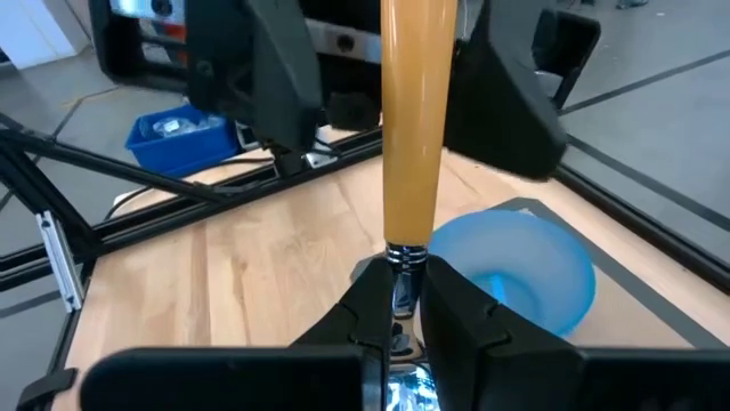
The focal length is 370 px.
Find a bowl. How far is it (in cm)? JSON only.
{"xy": [518, 274], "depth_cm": 43.8}
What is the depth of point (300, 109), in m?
0.067
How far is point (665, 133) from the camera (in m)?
1.980
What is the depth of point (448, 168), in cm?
63.6
